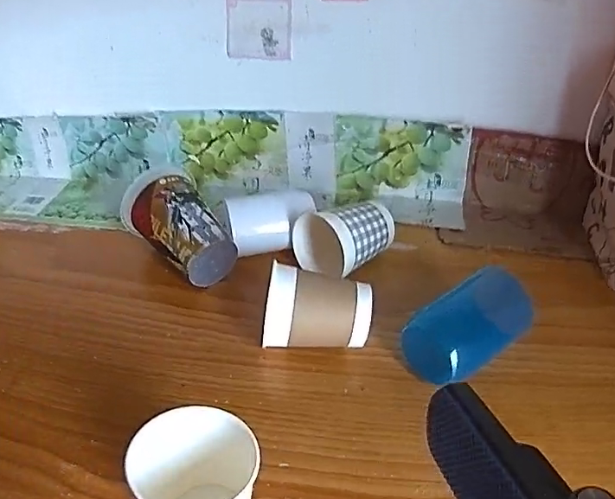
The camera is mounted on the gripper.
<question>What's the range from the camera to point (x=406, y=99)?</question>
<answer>It's about 56.6 cm away.</answer>
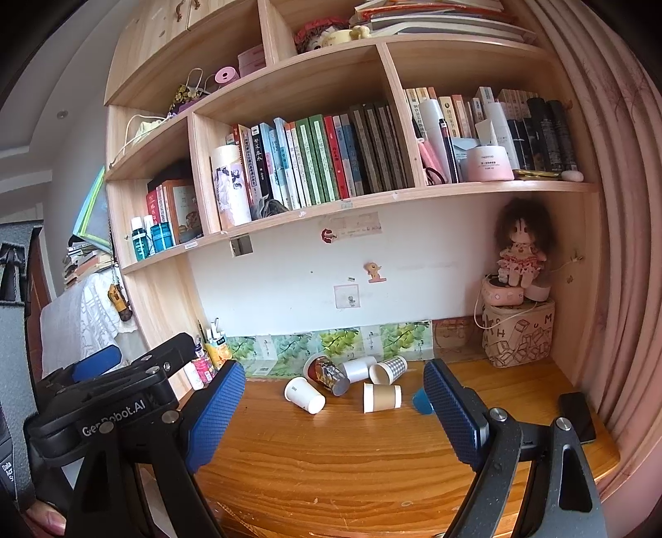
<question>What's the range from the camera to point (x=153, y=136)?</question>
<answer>It's about 39.2 cm away.</answer>
